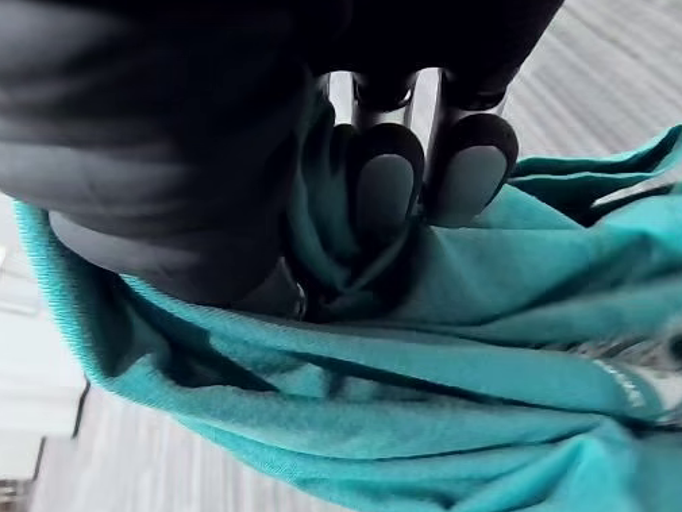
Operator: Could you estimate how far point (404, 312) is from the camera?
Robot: 0.106 meters
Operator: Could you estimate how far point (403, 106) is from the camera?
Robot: 0.097 meters
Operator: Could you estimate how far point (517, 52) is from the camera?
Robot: 0.073 meters
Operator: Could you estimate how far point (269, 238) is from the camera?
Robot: 0.069 meters
